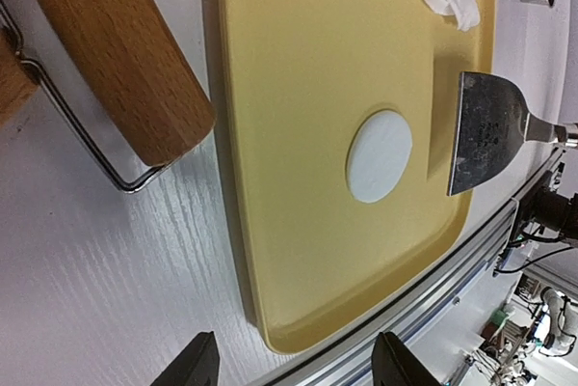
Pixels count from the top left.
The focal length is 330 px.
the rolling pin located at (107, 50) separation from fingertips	10.2 cm.
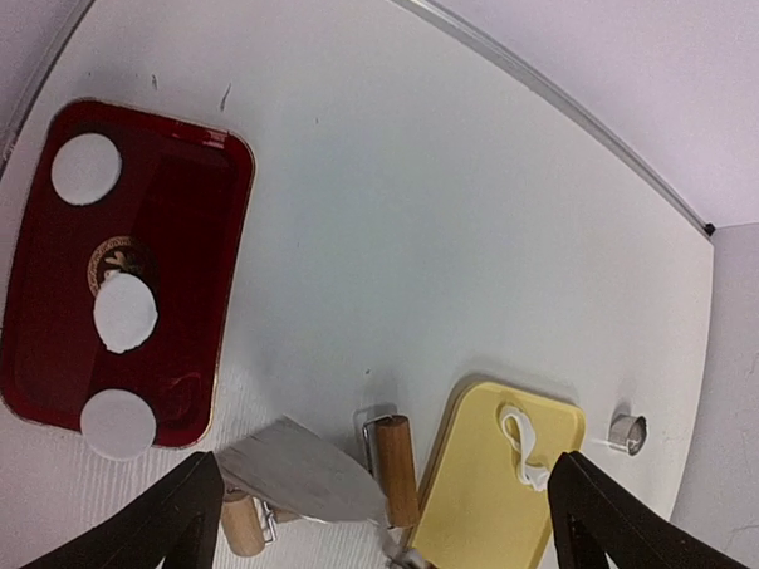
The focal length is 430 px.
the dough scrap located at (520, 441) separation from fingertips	39.0 cm.
